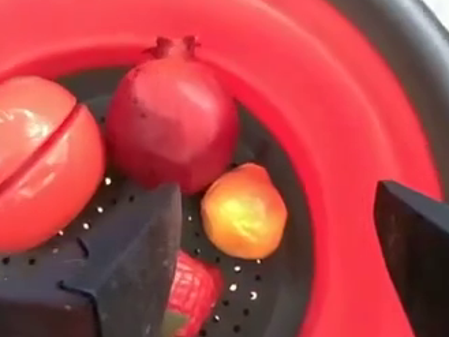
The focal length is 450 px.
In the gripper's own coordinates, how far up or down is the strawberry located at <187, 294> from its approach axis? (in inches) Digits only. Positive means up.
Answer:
-1.6
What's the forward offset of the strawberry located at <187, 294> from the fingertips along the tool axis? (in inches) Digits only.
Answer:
0.7
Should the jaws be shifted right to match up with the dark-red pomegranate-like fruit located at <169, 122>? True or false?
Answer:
False
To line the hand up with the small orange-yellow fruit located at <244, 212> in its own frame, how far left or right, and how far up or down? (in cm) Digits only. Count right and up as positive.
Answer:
-1.1, -2.2
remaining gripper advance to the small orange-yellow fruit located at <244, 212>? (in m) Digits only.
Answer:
0.034
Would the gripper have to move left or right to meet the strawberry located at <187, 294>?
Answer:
left
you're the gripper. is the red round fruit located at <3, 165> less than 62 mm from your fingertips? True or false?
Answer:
False
